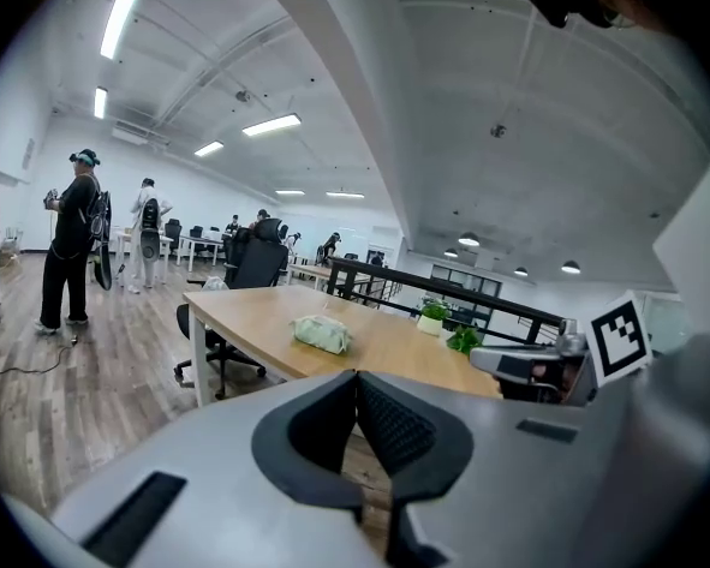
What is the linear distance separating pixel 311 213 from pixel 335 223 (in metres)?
0.952

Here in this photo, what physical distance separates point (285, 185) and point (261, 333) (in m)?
6.686

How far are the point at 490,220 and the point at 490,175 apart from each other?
1.840m

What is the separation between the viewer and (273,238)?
1.211 m

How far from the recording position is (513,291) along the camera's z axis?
17.872ft

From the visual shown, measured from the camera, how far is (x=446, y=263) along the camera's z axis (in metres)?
6.312

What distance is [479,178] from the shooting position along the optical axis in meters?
3.185

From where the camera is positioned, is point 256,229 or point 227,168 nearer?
point 256,229

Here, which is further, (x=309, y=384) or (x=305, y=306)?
(x=305, y=306)

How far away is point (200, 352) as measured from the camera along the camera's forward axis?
23.51 inches

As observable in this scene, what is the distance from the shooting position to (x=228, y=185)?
4.442 metres

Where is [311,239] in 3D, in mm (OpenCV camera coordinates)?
(-1475, -1520, 5992)

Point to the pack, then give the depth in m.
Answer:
(322, 334), 0.482 m

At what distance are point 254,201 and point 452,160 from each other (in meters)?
5.846

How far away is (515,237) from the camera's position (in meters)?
4.429

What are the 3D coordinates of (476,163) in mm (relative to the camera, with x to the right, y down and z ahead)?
(2431, -2401, 2838)

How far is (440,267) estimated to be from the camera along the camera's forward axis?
641.6 centimetres

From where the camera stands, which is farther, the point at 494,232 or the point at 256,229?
the point at 494,232
